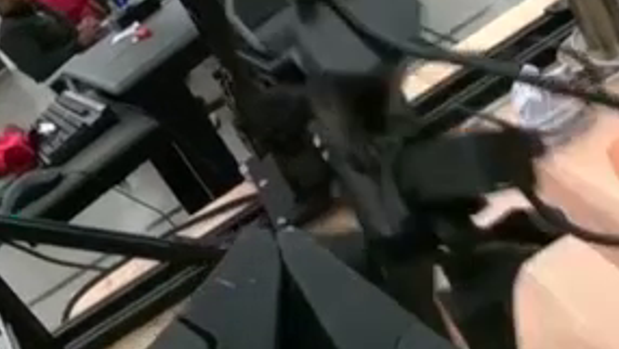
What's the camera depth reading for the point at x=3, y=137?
~144.5 centimeters
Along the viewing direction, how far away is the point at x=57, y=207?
~112.7 centimeters
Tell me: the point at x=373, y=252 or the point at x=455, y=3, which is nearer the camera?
the point at x=373, y=252
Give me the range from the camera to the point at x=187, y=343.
~6.8 centimeters
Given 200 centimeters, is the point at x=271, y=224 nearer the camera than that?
yep
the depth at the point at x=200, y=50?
~120.9 centimeters
